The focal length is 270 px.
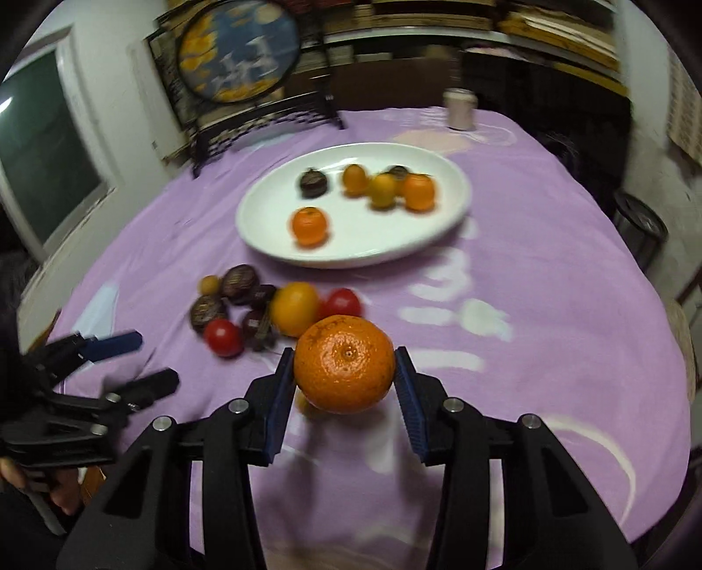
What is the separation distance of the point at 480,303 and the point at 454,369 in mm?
59

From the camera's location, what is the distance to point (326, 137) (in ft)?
1.710

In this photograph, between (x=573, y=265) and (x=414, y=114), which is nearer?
(x=573, y=265)

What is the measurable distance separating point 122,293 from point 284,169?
28.7 cm

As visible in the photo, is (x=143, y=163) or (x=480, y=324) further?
(x=143, y=163)

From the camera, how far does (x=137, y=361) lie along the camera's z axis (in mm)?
199

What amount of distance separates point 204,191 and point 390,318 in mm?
424

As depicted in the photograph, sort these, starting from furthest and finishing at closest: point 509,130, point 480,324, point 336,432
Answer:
point 509,130 > point 480,324 > point 336,432

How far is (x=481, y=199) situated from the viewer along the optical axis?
27.6 centimetres

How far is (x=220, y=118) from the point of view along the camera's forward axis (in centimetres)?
117.8

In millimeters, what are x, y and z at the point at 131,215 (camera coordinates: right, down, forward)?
(-1151, -382, 1059)

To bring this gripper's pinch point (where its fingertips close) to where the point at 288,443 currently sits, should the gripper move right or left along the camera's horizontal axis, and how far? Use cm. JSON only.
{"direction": "left", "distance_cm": 3.8}

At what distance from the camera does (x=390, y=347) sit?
11.4 cm

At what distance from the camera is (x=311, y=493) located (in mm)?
120

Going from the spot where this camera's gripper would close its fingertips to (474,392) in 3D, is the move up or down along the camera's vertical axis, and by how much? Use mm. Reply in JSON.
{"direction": "down", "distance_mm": 30}

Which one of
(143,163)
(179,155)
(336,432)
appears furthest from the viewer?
(179,155)

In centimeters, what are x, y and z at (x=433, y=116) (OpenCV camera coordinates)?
(21.2, -42.0, 54.6)

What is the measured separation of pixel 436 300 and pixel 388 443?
0.112m

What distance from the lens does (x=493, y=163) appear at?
333mm

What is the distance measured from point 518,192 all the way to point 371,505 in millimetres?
354

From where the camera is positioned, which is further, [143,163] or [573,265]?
[143,163]

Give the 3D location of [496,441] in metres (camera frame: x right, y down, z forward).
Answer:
(0.044, 0.046, 0.061)

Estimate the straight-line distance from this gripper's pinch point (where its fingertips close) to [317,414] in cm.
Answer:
5.7

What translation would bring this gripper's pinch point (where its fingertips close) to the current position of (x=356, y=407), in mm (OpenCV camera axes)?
(3, 13, -27)

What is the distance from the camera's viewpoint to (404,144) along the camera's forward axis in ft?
1.388

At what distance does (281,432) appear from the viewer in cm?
7.8

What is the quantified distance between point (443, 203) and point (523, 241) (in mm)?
94
